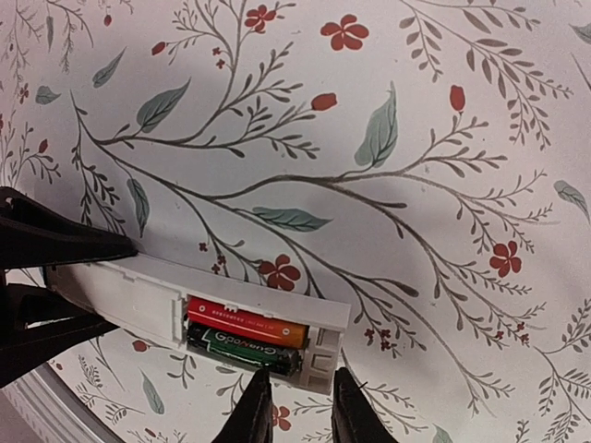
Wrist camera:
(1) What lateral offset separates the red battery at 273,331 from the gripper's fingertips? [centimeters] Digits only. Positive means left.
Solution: 0.9
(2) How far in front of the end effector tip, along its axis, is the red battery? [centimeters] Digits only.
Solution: 1.2
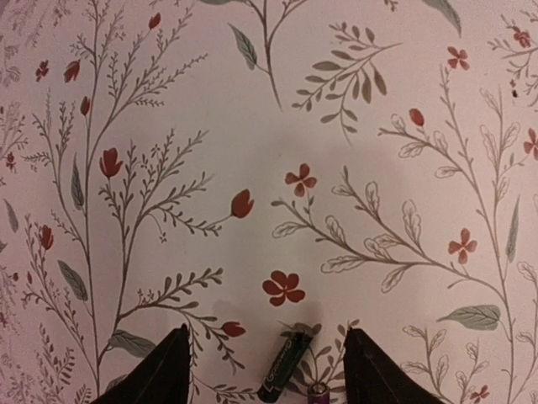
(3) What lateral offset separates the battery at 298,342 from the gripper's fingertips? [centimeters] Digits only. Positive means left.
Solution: -1.3
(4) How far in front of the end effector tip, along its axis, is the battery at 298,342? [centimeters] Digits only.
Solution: 0.9
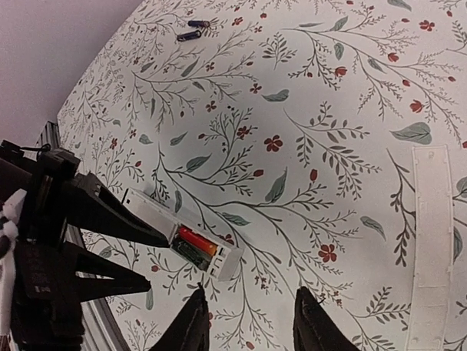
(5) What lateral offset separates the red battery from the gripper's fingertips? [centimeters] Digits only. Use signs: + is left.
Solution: 4.5
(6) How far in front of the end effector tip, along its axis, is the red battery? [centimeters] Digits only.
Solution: 10.2
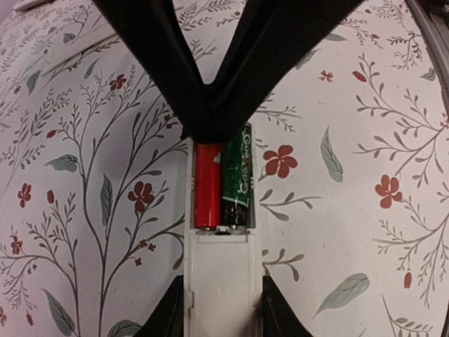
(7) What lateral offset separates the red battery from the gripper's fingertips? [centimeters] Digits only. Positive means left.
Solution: 0.6
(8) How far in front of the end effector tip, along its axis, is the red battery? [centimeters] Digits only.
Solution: 2.2
